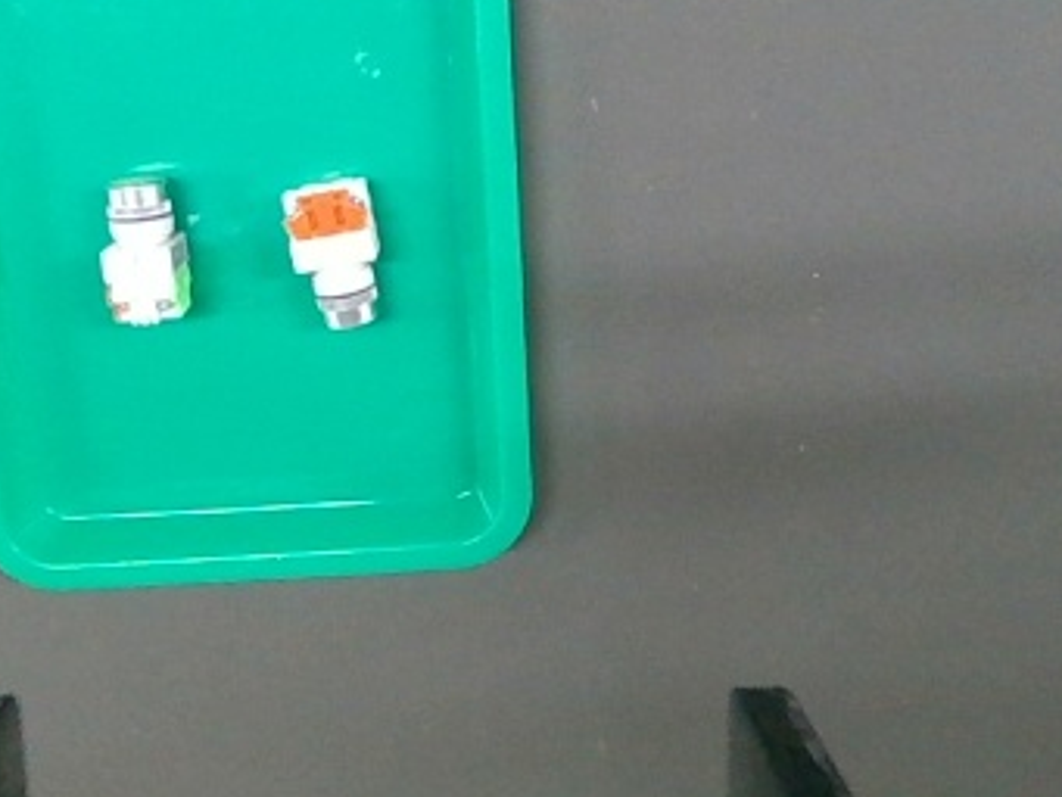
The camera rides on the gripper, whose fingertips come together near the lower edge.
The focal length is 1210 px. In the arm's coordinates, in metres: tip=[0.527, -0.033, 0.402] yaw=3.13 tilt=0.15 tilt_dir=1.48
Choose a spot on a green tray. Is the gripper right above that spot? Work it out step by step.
Green tray: at (238, 20)
Going straight down, the gripper lands at: (445, 243)
Error right in the image ≈ -0.088 m
Error up in the image ≈ 0.102 m
Image right, in the arm's axes = (cos(yaw), sin(yaw)) = (cos(3.13), sin(3.13)) = (-1.000, 0.012)
Image up, in the arm's axes = (-sin(yaw), cos(yaw)) = (-0.012, -1.000)
Move = error right × image right + error up × image up = -0.088 × (-1.000, 0.012) + 0.102 × (-0.012, -1.000) = (0.087, -0.103) m
Goal = tip + move = (0.527, -0.033) + (0.087, -0.103) = (0.614, -0.136) m
Distance to move = √(0.087² + (-0.103)²) = 0.135 m
Lined up (within 0.02 m)? 0.135 ≥ 0.02, so no
